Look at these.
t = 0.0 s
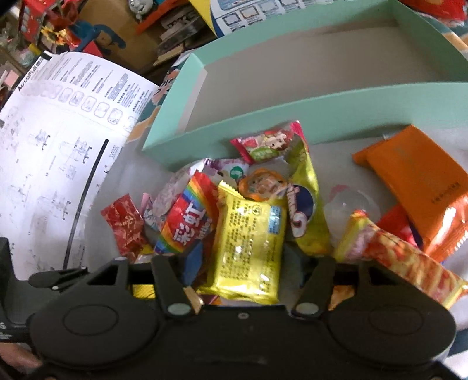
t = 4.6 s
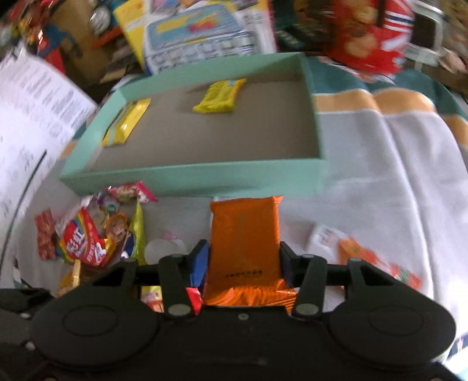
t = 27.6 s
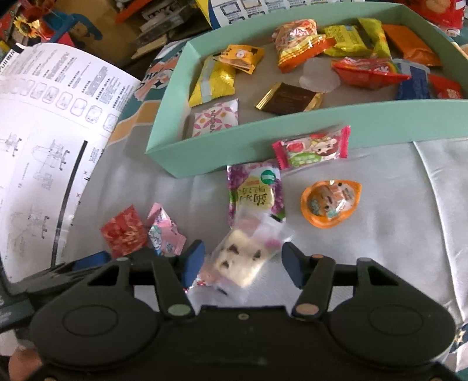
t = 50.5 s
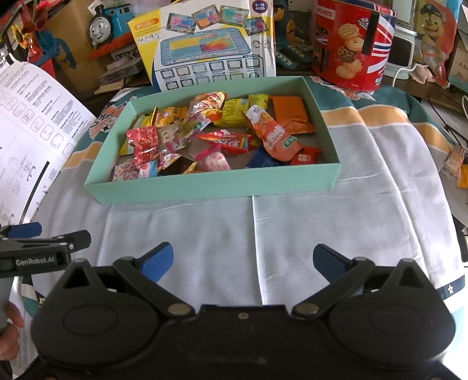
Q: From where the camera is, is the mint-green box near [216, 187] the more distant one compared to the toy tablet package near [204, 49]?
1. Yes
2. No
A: 2. No
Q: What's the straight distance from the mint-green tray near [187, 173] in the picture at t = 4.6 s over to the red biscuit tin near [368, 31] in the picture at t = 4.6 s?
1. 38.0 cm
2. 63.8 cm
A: 1. 38.0 cm
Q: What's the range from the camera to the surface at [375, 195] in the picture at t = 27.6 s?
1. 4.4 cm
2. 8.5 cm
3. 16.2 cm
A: 3. 16.2 cm
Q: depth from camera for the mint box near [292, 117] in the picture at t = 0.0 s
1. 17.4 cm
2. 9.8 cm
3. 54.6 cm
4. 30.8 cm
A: 1. 17.4 cm
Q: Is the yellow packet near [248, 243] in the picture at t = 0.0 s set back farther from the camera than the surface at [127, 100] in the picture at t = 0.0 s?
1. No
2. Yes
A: 1. No
